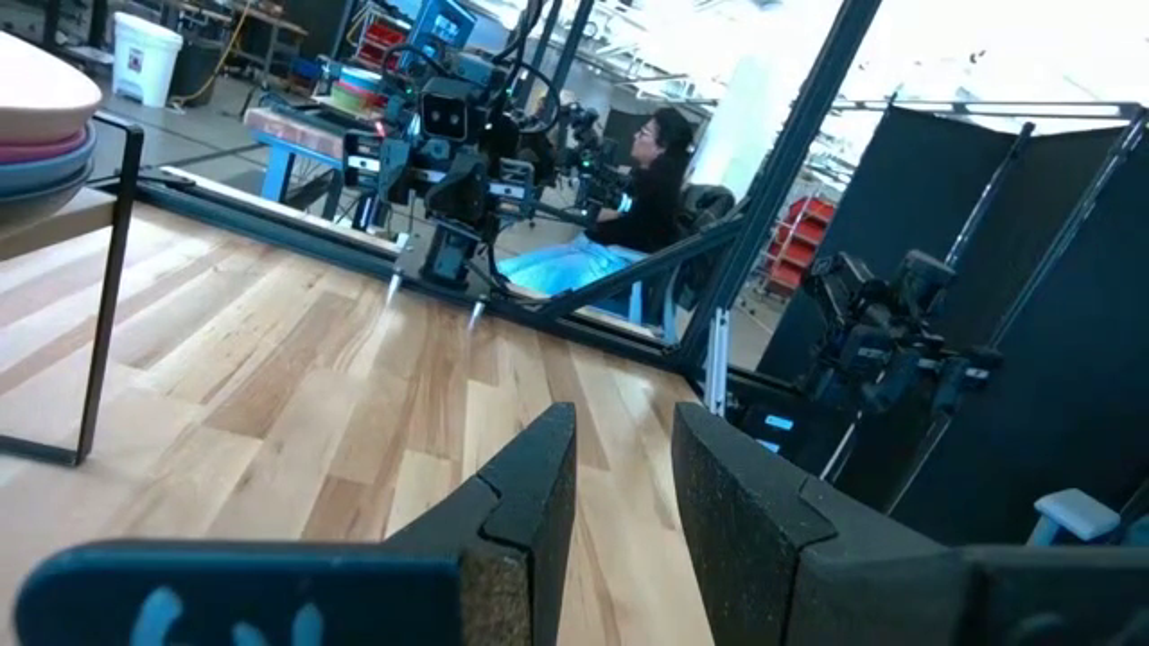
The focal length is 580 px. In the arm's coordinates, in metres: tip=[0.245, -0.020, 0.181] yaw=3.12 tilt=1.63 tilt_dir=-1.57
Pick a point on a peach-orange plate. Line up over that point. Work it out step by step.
Peach-orange plate: pixel (49, 97)
Where the gripper would land: below the image
Error right in the image ≈ -0.180 m
Error up in the image ≈ 0.082 m
Image right, in the arm's axes = (cos(yaw), sin(yaw)) = (cos(3.12), sin(3.12)) = (-1.000, 0.022)
Image up, in the arm's axes = (-sin(yaw), cos(yaw)) = (-0.022, -1.000)
Move = error right · image right + error up · image up = -0.180 · (-1.000, 0.022) + 0.082 · (-0.022, -1.000) = (0.178, -0.086) m
Goal = tip + move = (0.245, -0.020) + (0.178, -0.086) = (0.423, -0.106) m
Length of the move = √(0.178² + (-0.086)²) = 0.198 m
Already lined up (within 0.02 m)? 0.198 ≥ 0.02, so no
